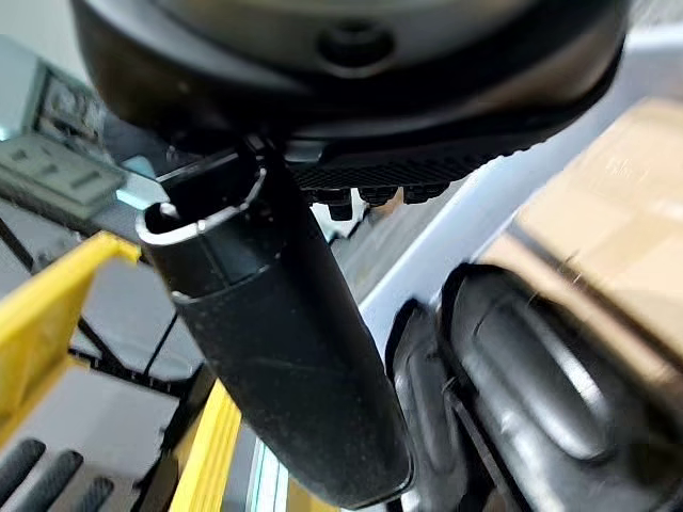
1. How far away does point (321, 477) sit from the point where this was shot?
3.1 in
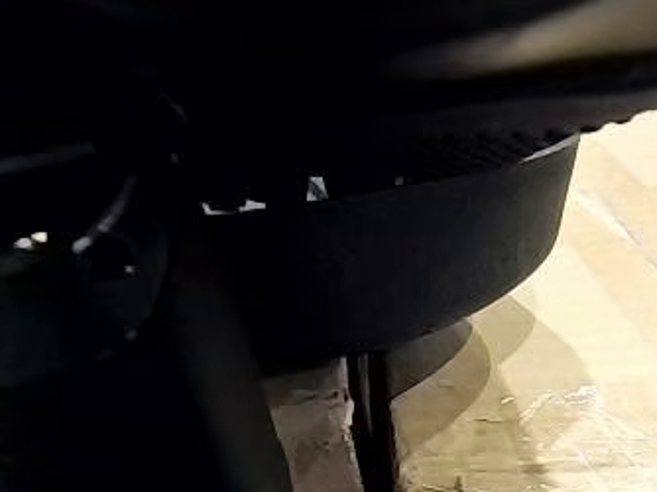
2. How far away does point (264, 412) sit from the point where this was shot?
2.6 in
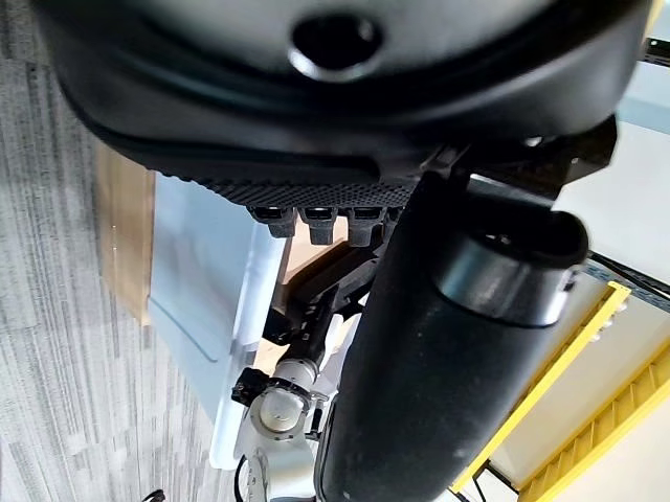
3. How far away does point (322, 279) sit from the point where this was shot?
18.5 in
